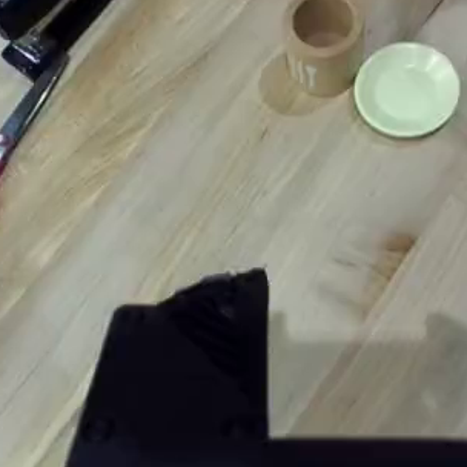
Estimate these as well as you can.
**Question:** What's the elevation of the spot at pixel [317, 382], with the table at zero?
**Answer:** ~0 mm.

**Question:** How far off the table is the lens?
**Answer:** ~410 mm.

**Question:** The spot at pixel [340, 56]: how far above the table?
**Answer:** ~45 mm.

